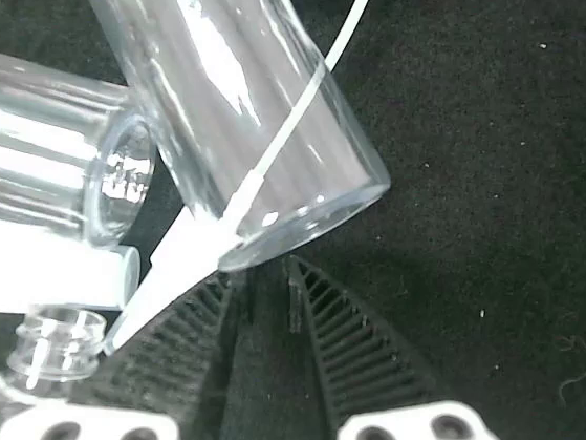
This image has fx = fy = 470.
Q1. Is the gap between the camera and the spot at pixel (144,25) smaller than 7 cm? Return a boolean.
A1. False

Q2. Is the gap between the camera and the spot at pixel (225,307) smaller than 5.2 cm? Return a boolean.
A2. False

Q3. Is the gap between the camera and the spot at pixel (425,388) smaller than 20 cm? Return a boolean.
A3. True

